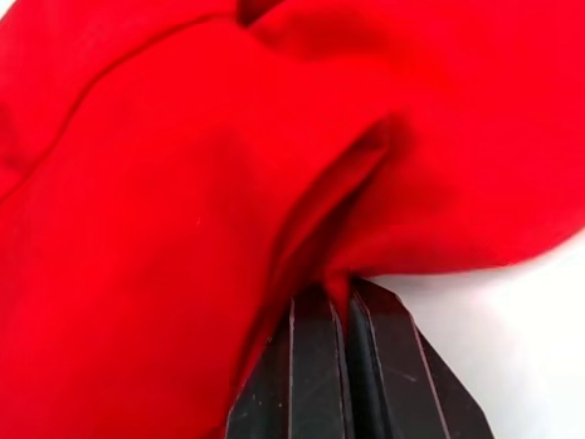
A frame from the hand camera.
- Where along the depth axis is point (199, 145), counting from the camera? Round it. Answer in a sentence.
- The range from the camera to point (199, 145) is 9 cm.
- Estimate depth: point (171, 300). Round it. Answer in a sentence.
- The camera is separated from point (171, 300) by 8 cm.
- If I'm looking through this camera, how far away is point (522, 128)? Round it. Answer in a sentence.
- The depth of point (522, 128) is 9 cm.
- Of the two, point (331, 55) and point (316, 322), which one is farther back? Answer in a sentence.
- From the camera's viewpoint, the farther of point (331, 55) and point (316, 322) is point (331, 55).
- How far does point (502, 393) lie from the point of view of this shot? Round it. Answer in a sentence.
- The depth of point (502, 393) is 8 cm.
